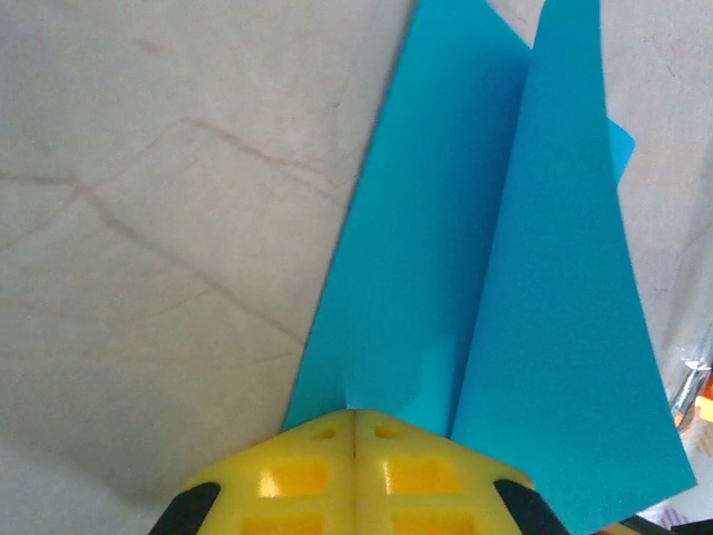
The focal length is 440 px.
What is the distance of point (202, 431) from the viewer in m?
0.071

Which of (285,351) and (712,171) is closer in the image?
(285,351)

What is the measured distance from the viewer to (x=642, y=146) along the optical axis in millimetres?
146

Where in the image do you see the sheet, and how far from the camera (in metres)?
[501, 279], 0.094 metres

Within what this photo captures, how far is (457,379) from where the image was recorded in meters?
0.114

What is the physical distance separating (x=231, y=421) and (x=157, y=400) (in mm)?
14

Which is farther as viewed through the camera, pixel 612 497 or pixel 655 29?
pixel 655 29

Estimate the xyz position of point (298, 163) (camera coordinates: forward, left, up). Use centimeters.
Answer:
(6.7, 0.8, 1.6)

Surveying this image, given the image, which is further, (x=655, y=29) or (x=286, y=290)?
(x=655, y=29)

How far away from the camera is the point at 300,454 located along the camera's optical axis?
7.2 cm

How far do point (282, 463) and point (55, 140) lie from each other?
0.056 meters

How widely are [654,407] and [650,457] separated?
1.4 centimetres

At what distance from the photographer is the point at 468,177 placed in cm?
9.2

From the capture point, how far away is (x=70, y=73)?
4.6 centimetres

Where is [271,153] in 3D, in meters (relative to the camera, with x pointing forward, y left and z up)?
(0.063, 0.011, 0.017)

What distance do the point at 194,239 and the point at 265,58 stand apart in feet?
0.086

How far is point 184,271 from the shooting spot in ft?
0.199

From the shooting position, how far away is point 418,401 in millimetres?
106
